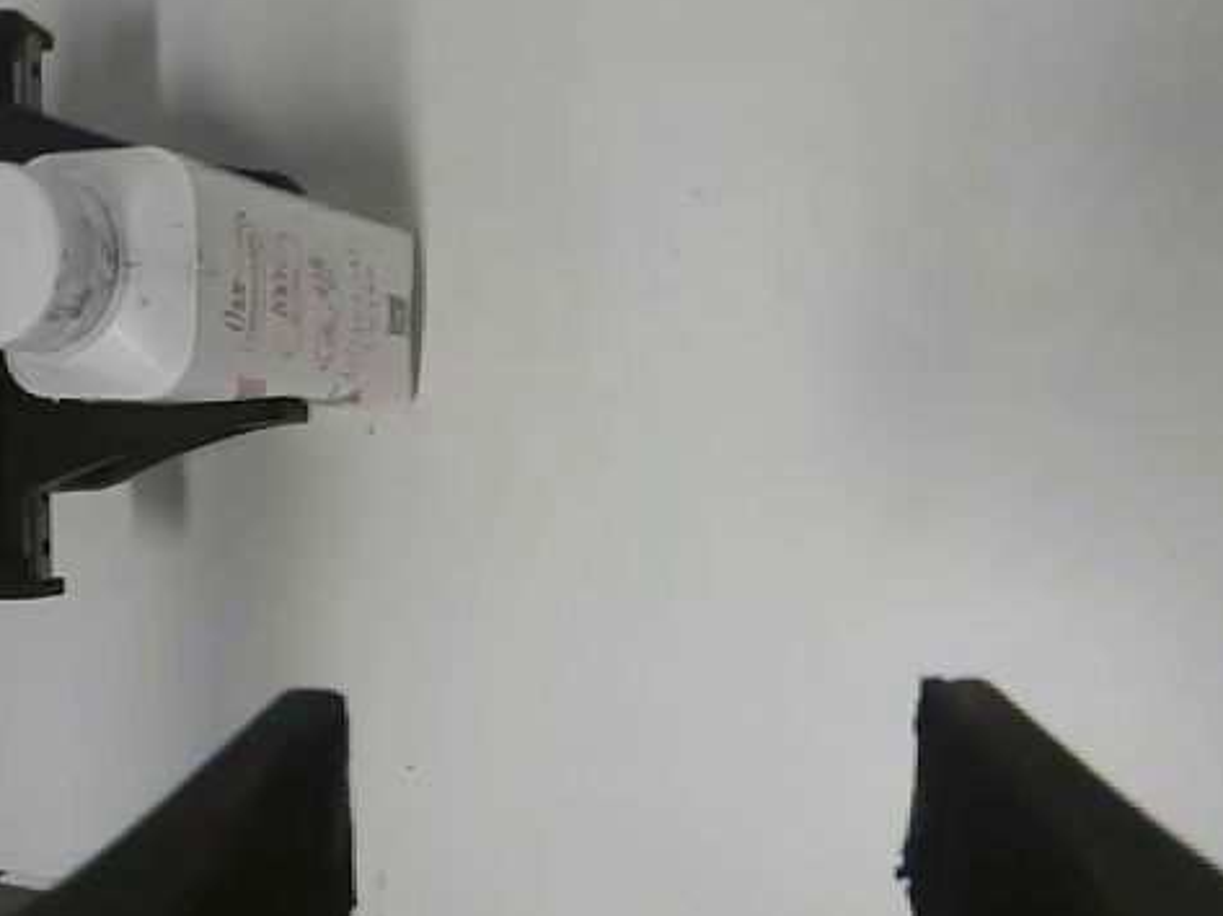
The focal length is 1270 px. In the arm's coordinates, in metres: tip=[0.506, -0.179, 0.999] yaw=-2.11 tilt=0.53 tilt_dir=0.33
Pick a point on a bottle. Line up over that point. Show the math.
Bottle: pixel (239, 288)
Spot straight below the gripper: (971, 534)
Gap right in the picture ≈ -0.153 m
Gap up in the picture ≈ 0.060 m
Picture right, in the arm's axes = (cos(yaw), sin(yaw)) = (cos(-2.11), sin(-2.11)) = (-0.513, -0.858)
Picture up, in the arm's axes = (-sin(yaw), cos(yaw)) = (0.858, -0.513)
Move = gap right × picture right + gap up × picture up = -0.153 × (-0.513, -0.858) + 0.060 × (0.858, -0.513) = (0.130, 0.100) m
Target = tip + move = (0.506, -0.179) + (0.130, 0.100) = (0.636, -0.079) m
Distance to move = √(0.130² + 0.100²) = 0.164 m
Lined up already (within 0.02 m)? 0.164 ≥ 0.02, so no
